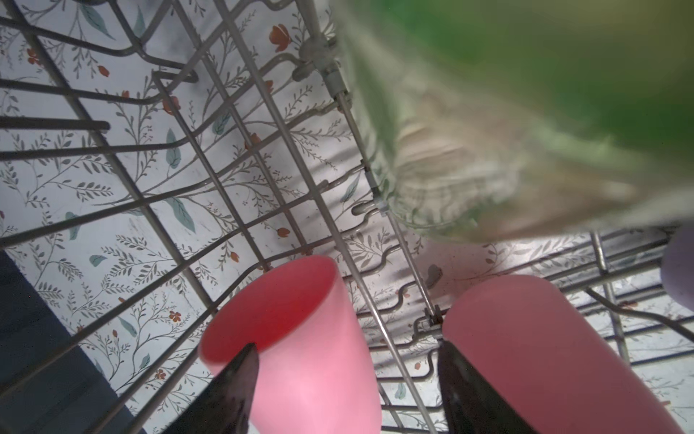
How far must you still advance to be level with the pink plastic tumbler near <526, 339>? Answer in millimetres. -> Approximately 20 millimetres.
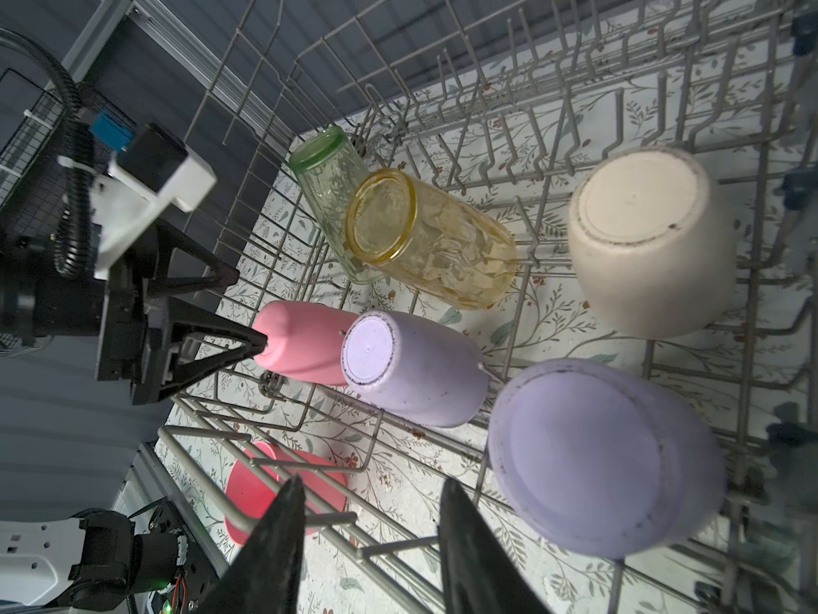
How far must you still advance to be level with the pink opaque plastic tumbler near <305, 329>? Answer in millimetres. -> Approximately 205 millimetres.
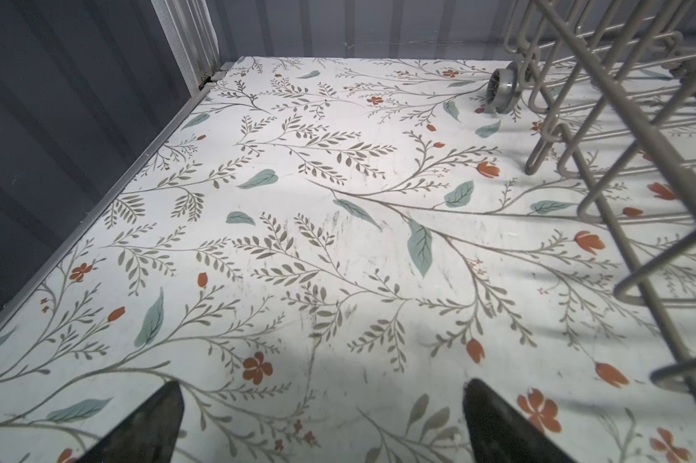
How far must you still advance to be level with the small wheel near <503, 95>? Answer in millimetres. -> Approximately 184 millimetres.
